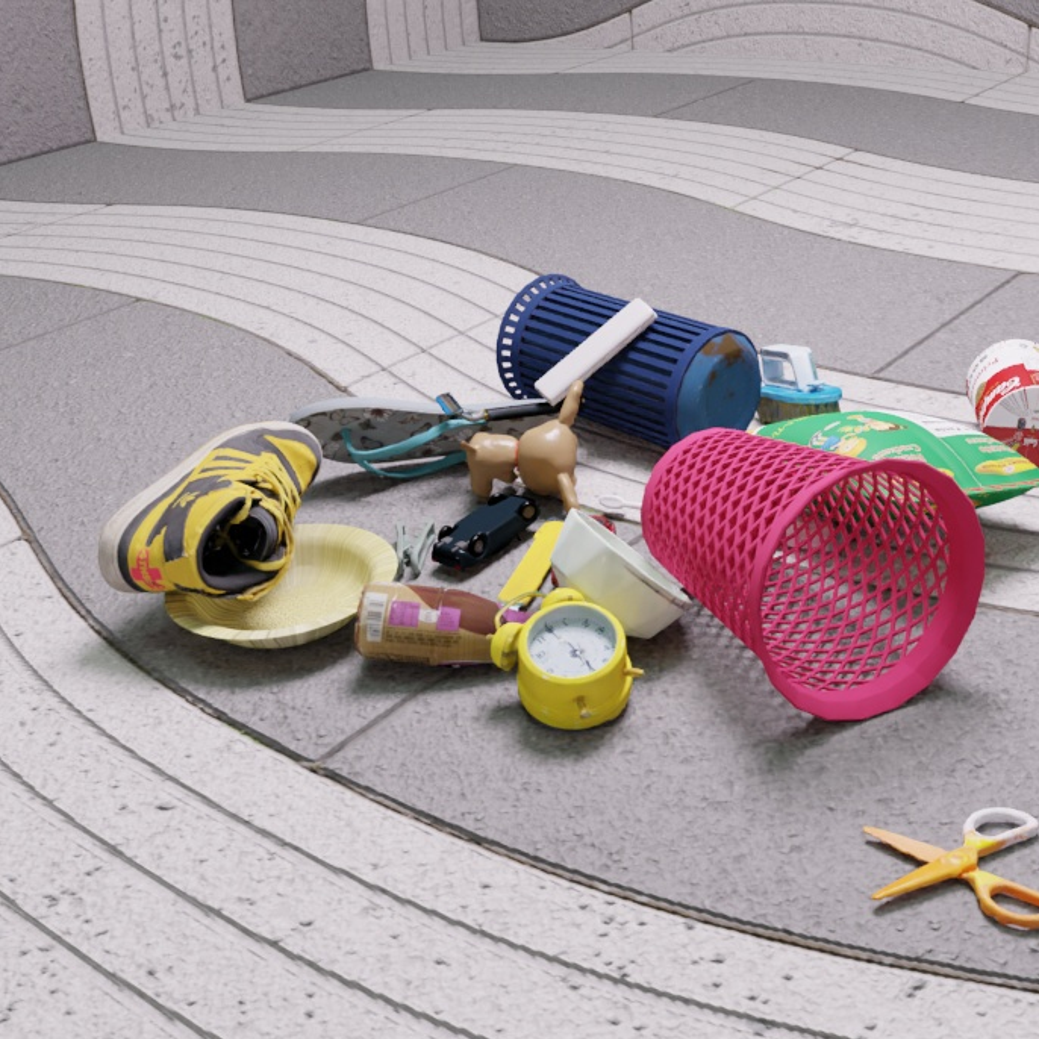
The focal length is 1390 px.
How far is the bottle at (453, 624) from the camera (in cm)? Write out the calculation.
Edges: (361, 600), (527, 619)
True span across the line of sight ≈ 12.5 cm
Span in the image = √((527 - 361)² + (619 - 600)²) = 167 px
Depth = focal length × true span / span in the image = 1390 × 12.5 / 167 = 104.0 cm
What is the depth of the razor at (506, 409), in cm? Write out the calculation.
Edges: (436, 404), (560, 411)
True span across the line of sight ≈ 11.6 cm
Span in the image = √((560 - 436)² + (411 - 404)²) = 124 px
Depth = focal length × true span / span in the image = 1390 × 11.6 / 124 = 130.0 cm
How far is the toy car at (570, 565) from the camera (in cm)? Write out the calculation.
Edges: (605, 514), (551, 581)
True span across the line of sight ≈ 7.2 cm
Span in the image = √((605 - 551)² + (581 - 514)²) = 86 px
Depth = focal length × true span / span in the image = 1390 × 7.2 / 86 = 116.4 cm
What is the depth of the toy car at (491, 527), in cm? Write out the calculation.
Edges: (435, 562), (534, 501)
True span across the line of sight ≈ 10.1 cm
Span in the image = √((534 - 435)² + (562 - 501)²) = 116 px
Depth = focal length × true span / span in the image = 1390 × 10.1 / 116 = 121.0 cm
